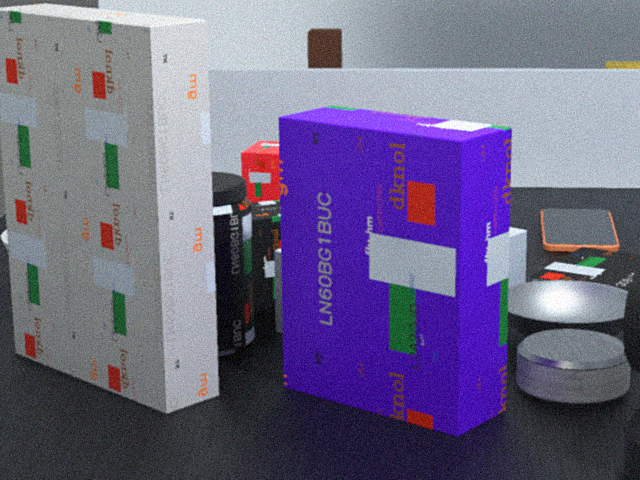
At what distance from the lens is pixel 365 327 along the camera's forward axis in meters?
1.037

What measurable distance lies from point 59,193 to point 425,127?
29.4cm

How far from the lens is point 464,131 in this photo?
0.982 meters

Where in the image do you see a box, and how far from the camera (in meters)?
(111, 198), 1.049 meters

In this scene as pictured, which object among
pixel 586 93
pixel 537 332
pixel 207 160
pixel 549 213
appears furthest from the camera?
pixel 586 93

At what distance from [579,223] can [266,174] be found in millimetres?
345

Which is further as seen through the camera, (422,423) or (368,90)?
(368,90)

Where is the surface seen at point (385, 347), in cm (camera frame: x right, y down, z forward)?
(4.7, 7.7, 102.9)

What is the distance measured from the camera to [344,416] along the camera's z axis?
1.044 m

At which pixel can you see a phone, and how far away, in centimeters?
(577, 230), 152.5 centimeters

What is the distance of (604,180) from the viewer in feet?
6.002

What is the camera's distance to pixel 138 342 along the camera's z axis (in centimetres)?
106.0

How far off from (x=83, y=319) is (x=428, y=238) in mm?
292

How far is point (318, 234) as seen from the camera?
3.435ft

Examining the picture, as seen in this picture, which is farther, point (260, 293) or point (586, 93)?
point (586, 93)

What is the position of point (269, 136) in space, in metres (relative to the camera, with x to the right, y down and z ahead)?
(-0.066, -0.135, 1.857)

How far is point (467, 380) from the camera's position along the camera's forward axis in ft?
3.286

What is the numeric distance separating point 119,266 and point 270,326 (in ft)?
0.736

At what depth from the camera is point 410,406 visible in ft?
3.363
